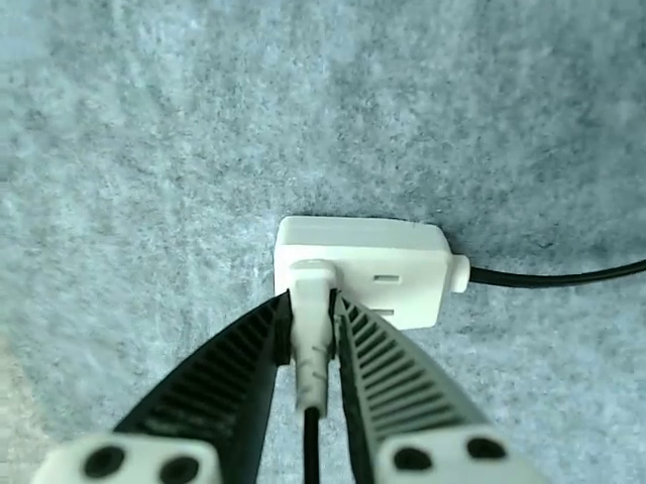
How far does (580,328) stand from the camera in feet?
0.52

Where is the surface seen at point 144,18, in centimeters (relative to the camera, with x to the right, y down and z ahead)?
(-4.6, -5.7, 11.7)

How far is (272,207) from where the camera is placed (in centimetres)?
13.9

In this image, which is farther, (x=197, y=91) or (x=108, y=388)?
(x=108, y=388)

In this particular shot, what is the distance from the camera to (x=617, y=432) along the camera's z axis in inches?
7.07

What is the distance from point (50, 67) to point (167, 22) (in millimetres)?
35

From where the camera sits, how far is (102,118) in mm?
128

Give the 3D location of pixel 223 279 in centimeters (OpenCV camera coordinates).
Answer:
(-3.3, 1.3, 15.1)

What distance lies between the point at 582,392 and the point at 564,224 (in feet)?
0.24

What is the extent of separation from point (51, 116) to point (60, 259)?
0.05m

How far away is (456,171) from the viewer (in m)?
0.13

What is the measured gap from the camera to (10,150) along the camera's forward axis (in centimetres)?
13.3

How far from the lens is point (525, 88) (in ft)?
0.40

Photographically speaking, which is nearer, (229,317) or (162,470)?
(162,470)

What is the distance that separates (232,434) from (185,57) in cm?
9.4

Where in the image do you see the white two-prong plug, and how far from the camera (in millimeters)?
(314,343), 117 millimeters

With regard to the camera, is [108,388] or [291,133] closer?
[291,133]

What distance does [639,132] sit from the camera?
12.7 cm

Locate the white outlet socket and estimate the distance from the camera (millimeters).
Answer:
(399, 257), 129 millimeters
